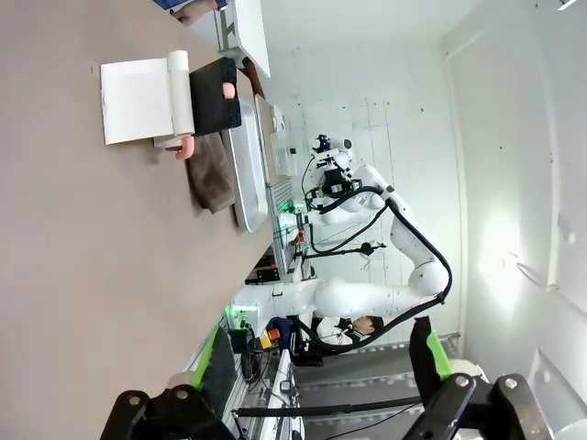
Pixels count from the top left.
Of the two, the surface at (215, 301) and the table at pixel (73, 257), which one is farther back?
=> The surface at (215, 301)
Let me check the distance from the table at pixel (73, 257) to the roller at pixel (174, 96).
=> 0.218 meters
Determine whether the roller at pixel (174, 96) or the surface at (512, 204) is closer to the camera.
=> The roller at pixel (174, 96)
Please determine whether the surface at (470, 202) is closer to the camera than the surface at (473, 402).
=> No
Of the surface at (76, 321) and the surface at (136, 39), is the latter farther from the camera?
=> Yes
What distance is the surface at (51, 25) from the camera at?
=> 0.231 meters
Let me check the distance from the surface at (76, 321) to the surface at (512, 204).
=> 3.261 meters
